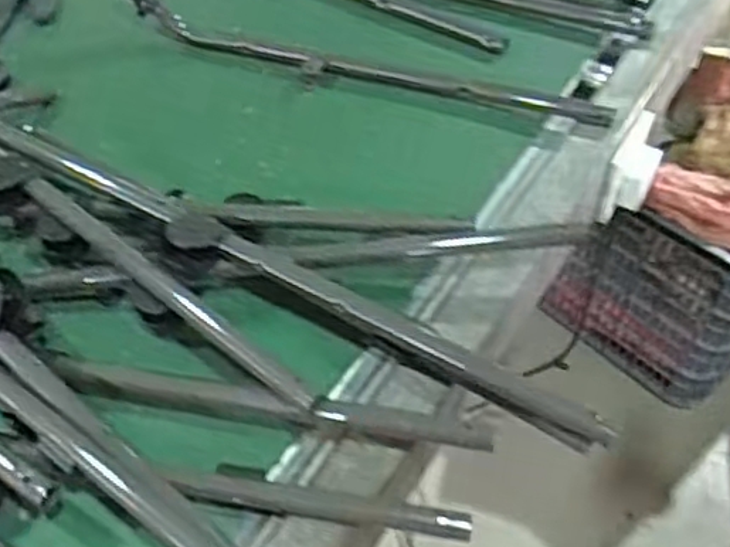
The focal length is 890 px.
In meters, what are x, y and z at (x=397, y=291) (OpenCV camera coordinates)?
(0.027, 0.015, 0.759)

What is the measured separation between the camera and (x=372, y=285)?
76.4 cm

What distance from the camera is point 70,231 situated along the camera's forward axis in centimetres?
73.2

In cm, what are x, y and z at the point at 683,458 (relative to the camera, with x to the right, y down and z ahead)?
(57.5, 33.5, 165.2)

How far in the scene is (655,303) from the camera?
5.297ft

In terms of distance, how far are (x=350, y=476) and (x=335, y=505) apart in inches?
0.97

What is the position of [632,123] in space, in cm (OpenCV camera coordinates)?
(26.6, -14.9, 91.1)

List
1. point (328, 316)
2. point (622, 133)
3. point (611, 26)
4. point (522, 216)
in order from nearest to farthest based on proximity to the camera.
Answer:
1. point (328, 316)
2. point (522, 216)
3. point (622, 133)
4. point (611, 26)

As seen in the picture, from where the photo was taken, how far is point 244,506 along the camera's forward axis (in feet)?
2.05

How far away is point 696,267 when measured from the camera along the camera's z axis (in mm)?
1465

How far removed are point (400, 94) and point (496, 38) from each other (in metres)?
0.14

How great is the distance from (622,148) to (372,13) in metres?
0.31

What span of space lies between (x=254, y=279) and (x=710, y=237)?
3.047 feet

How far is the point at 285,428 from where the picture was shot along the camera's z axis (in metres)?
0.66

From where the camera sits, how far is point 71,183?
754 millimetres

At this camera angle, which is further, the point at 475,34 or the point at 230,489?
the point at 475,34

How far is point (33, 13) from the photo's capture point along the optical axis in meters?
0.99

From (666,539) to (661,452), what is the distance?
154 mm

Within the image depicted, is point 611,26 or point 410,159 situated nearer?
point 410,159

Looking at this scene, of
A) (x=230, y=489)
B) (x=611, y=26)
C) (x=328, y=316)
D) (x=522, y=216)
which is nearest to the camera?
(x=230, y=489)

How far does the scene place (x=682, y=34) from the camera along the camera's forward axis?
3.226 ft

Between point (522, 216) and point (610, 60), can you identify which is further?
point (610, 60)

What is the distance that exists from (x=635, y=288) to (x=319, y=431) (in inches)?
43.26
